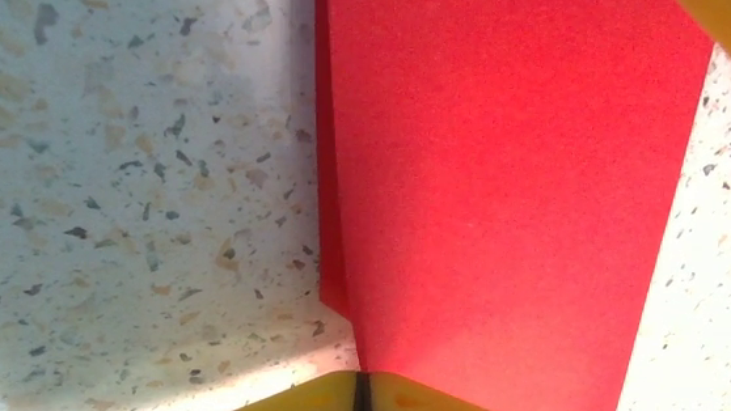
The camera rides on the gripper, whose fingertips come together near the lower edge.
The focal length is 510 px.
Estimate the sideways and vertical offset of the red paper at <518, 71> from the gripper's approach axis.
right by 27 millimetres / up by 53 millimetres
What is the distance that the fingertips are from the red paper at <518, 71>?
65 millimetres
